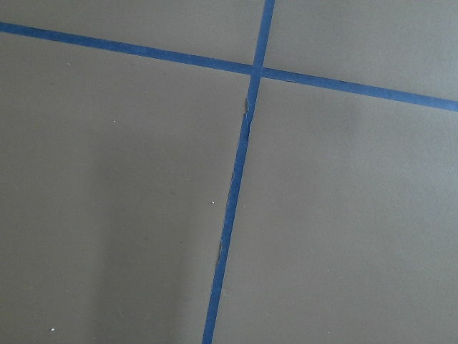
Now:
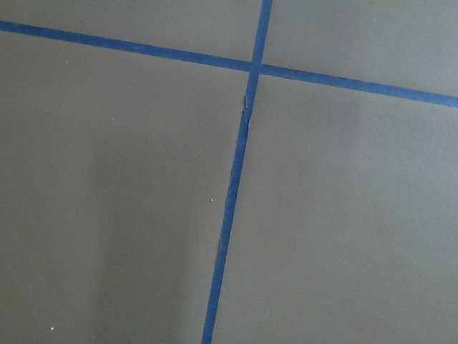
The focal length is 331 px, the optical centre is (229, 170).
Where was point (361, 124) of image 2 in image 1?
[362, 127]
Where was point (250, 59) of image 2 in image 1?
[251, 62]
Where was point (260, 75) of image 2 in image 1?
[262, 78]
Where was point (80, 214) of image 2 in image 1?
[81, 216]
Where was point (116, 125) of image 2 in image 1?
[117, 127]
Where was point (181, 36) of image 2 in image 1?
[183, 39]
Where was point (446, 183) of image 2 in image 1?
[446, 186]
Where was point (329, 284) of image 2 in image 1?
[329, 287]
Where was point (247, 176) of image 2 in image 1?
[248, 179]
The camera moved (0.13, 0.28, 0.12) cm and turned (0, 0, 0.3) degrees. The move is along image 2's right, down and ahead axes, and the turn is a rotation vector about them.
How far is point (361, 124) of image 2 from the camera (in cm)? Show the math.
In image 1: (362, 127)
Lens distortion: small
Without the rotation = (362, 127) rotated by (0, 0, -0.3) degrees = (362, 126)
Disparity in y = 126 - 124 = 2 px, too small to triangulate
Depth ≈ 33.5 cm
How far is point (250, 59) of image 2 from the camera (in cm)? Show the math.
In image 1: (251, 62)
Lens distortion: small
Without the rotation = (251, 62) rotated by (0, 0, -0.3) degrees = (250, 62)
Disparity in y = 62 - 59 = 3 px, too small to triangulate
Depth ≈ 33.6 cm
